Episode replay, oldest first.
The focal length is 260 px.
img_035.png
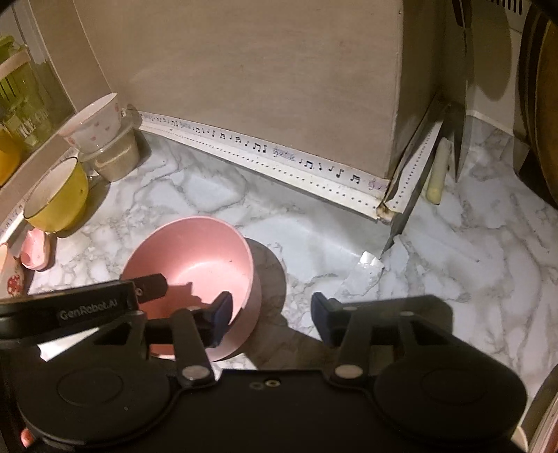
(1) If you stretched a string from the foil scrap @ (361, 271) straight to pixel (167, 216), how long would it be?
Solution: 227 mm.
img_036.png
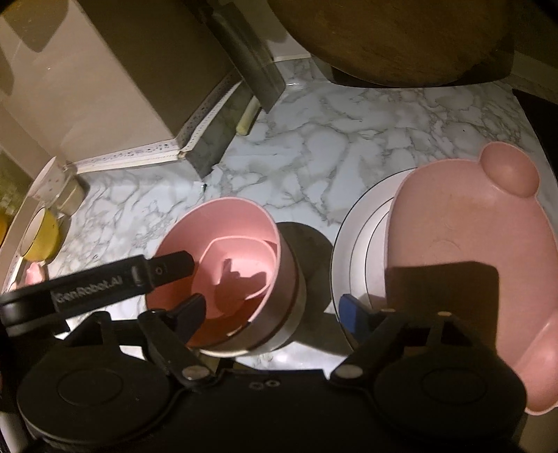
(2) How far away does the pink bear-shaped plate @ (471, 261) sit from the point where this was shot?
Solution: 170 mm.
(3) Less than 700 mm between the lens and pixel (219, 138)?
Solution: Yes.
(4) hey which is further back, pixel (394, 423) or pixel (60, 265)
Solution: Pixel (60, 265).
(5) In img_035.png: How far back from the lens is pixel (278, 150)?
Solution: 222 mm.
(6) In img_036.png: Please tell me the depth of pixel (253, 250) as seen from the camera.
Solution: 192 mm.
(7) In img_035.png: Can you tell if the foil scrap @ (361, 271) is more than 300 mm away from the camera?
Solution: No.
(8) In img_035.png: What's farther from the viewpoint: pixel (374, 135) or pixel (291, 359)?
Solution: Pixel (291, 359).
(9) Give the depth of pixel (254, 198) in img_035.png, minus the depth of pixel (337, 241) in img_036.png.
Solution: 70 mm.
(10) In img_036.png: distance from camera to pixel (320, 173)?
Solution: 296 mm.
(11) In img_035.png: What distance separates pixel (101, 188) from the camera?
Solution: 369 mm.
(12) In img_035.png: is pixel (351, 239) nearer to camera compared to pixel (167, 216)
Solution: Yes.
